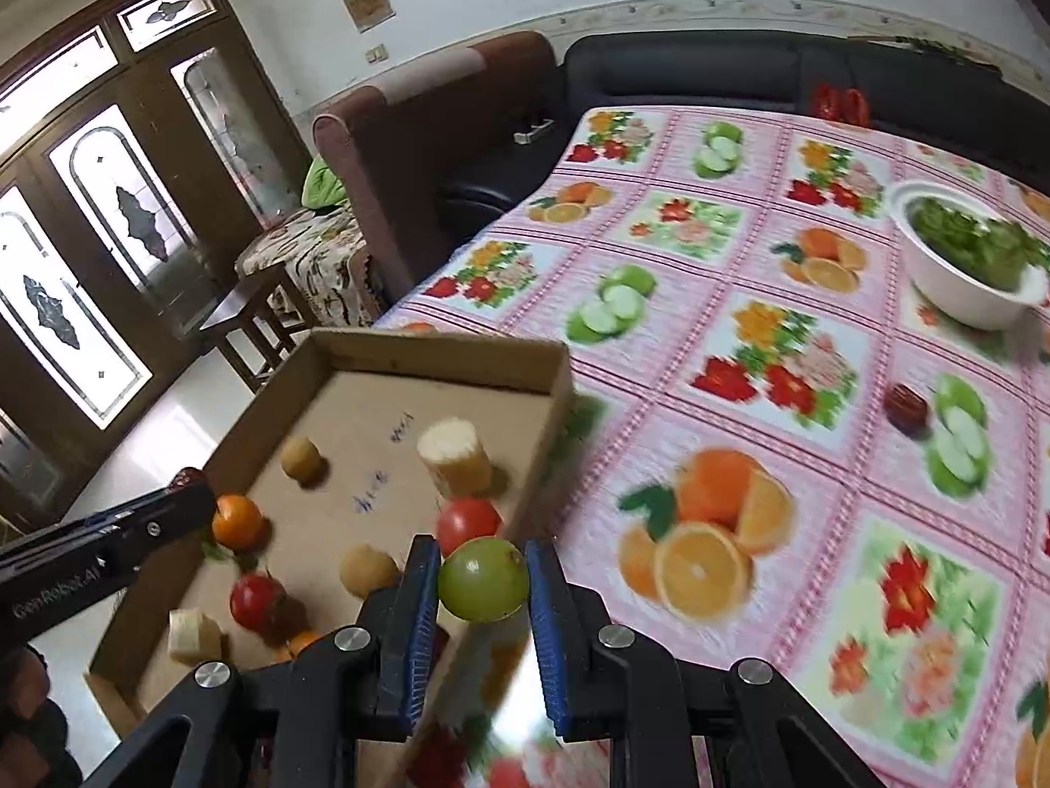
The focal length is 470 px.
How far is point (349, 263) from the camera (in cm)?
154.0
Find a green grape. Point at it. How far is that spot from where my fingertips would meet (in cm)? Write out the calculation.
Where the fingertips would meet: at (482, 558), depth ≈ 12.9 cm
Green grape: at (481, 579), depth ≈ 10.7 cm
Ahead = object depth - fingertip depth = 10.7 - 12.9 = -2.2 cm
Right of the fingertips ≈ 0.0 cm
Down from the fingertips ≈ -0.1 cm
Total distance = √(ahead² + right² + down²) = √((-2.2)² + 0.0² + (-0.1)²) = 2.2 cm
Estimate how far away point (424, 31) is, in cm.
160.1
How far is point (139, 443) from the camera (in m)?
2.292
